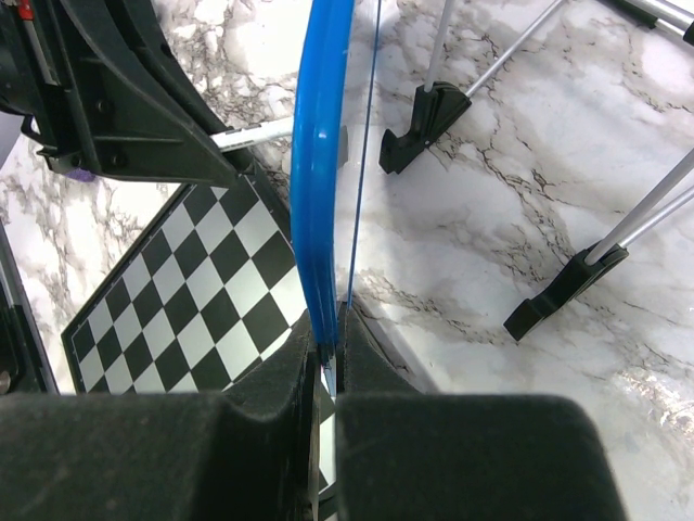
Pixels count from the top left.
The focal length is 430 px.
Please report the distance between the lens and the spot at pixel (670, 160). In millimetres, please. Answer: It's 236mm away.
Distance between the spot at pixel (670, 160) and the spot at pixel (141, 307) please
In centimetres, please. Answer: 43.6cm or so.
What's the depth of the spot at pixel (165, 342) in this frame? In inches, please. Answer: Close to 15.3in.
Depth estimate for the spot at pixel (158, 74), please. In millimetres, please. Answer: Estimated at 230mm.
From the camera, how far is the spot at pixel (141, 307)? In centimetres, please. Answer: About 41.5cm from the camera.
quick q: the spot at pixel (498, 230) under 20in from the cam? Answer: Yes.
